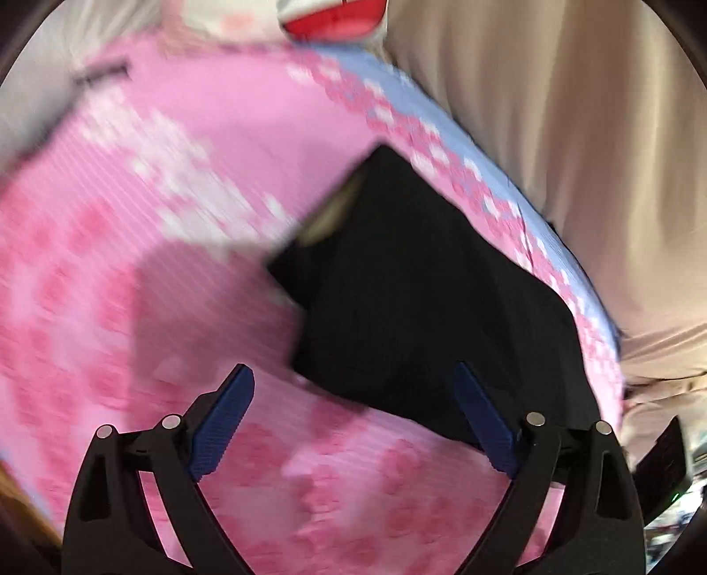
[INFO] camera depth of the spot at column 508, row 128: 34.4 cm
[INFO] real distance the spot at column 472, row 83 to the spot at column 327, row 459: 51.1 cm
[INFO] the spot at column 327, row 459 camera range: 12.6 cm
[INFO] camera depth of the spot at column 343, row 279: 15.3 cm
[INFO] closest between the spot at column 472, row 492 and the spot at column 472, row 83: The spot at column 472, row 492
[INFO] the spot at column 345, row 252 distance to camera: 15.9 cm
